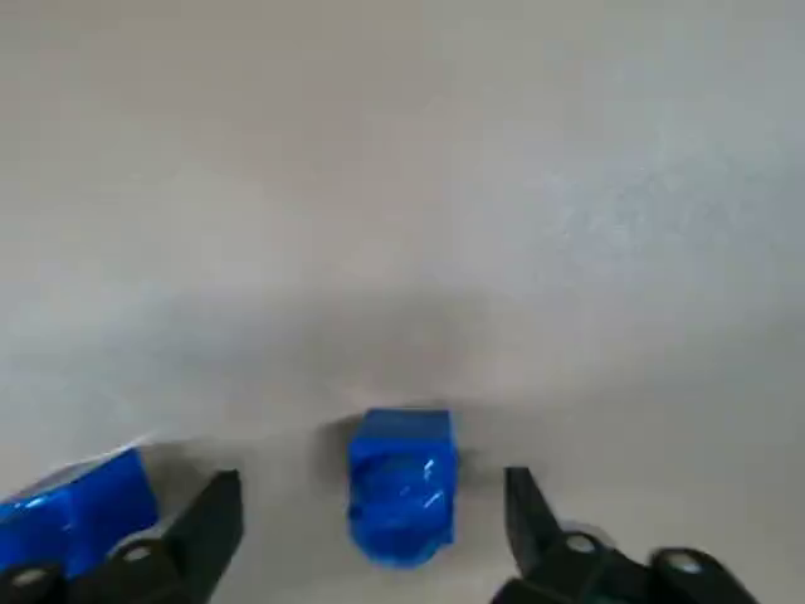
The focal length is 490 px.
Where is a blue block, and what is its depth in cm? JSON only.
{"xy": [404, 456], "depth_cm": 14.0}
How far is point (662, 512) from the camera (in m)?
0.179
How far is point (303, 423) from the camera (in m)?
0.187
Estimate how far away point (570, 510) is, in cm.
18.1
